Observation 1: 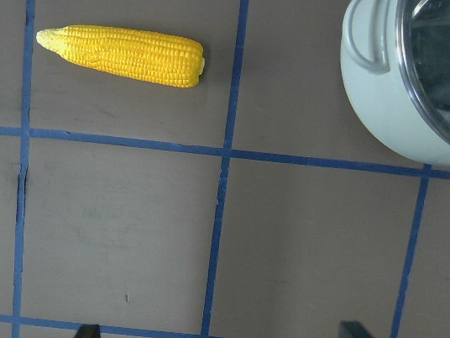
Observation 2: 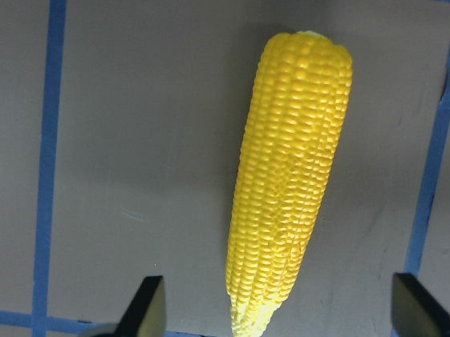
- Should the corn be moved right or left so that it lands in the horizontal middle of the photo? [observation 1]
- Right
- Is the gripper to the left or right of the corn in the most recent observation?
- Left
